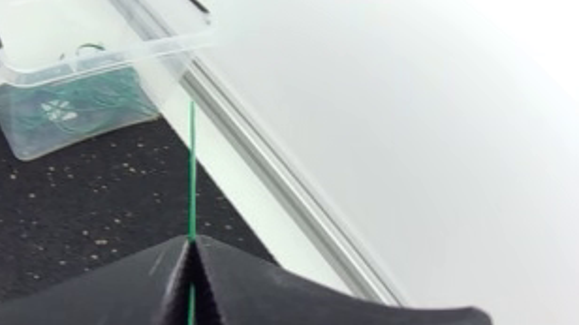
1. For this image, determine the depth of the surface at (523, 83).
About 16.6 in.
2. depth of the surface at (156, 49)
About 17.4 in.
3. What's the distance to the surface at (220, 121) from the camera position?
About 26.6 in.
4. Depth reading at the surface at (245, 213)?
About 23.8 in.
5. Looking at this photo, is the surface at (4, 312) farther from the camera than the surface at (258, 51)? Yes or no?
No.
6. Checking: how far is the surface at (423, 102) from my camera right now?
About 20.0 in.
